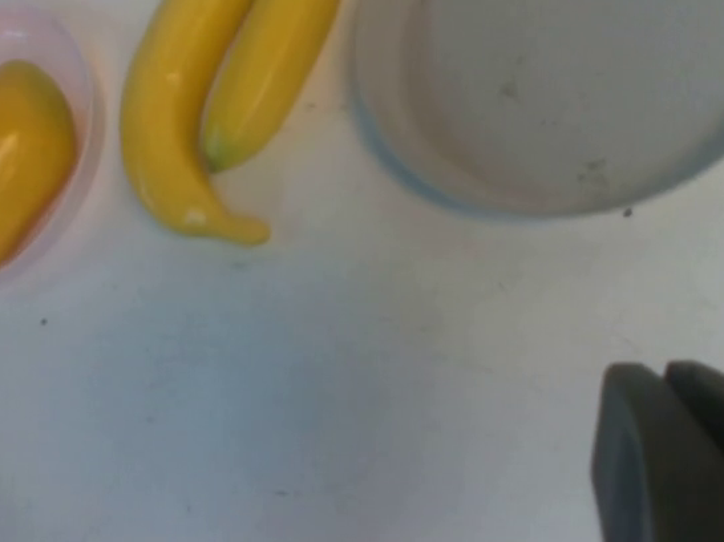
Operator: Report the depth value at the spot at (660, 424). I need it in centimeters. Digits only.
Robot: 9.7
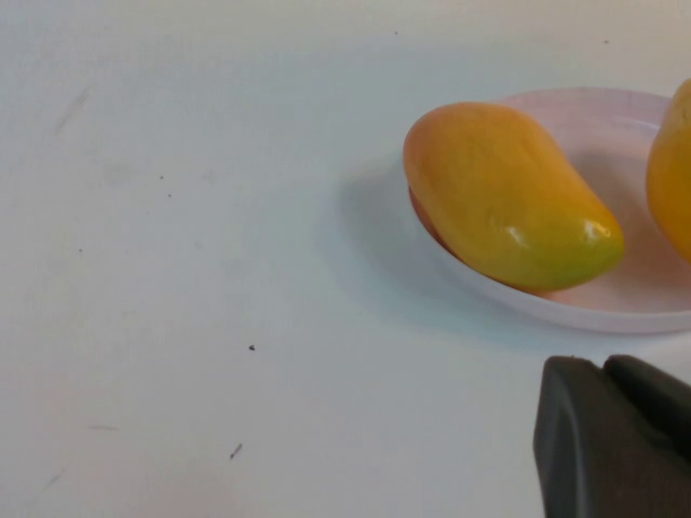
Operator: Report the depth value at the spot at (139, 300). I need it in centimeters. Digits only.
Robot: 31.8
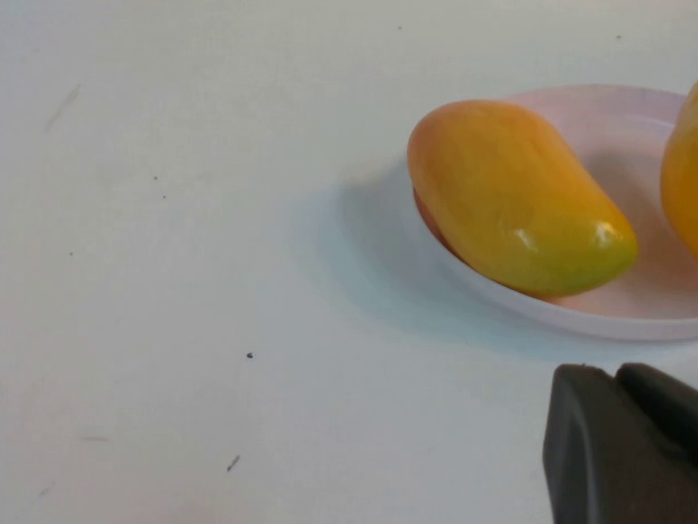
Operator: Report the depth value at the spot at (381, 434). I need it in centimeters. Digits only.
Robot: 25.4
